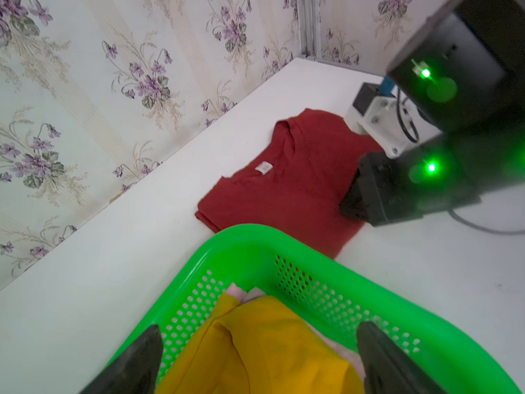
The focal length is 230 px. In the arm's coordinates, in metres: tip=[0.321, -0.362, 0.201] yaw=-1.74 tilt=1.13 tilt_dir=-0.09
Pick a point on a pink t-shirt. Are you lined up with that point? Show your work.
Pink t-shirt: at (235, 291)
Going straight down, the gripper lands at: (293, 366)
Offset right in the picture ≈ -0.059 m
Offset up in the picture ≈ 0.068 m
Picture right, in the arm's axes = (cos(yaw), sin(yaw)) = (cos(-1.74), sin(-1.74)) = (-0.168, -0.986)
Picture up, in the arm's axes = (-sin(yaw), cos(yaw)) = (0.986, -0.168)
Move = offset right × picture right + offset up × picture up = -0.059 × (-0.168, -0.986) + 0.068 × (0.986, -0.168) = (0.077, 0.047) m
New position = tip + move = (0.321, -0.362) + (0.077, 0.047) = (0.398, -0.315) m
Length of the move = √(0.077² + 0.047²) = 0.090 m
Lined up (within 0.02 m)? 0.090 ≥ 0.02, so no
